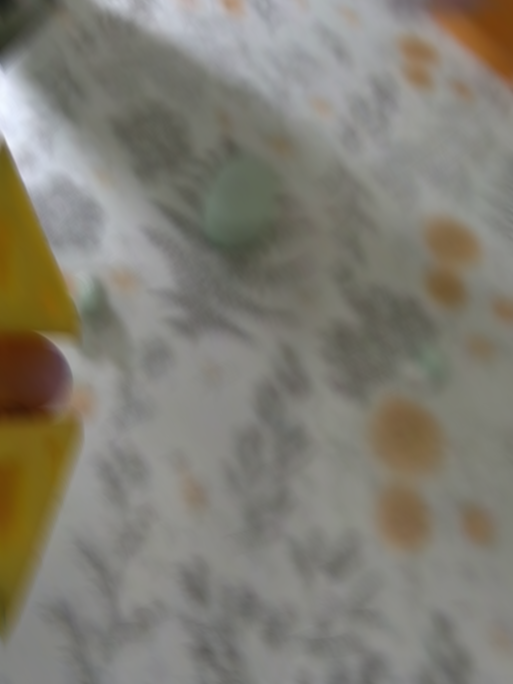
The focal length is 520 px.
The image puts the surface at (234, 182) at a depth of 293 millimeters.
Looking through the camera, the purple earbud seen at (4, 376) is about 83 millimeters away.
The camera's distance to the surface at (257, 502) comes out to 229 millimeters.
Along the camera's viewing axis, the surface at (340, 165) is 358 millimeters out.
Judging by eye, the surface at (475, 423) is 273 millimeters from the camera.
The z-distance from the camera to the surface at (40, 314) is 75 millimeters.
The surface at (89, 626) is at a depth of 192 millimeters.
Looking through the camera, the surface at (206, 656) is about 194 millimeters away.
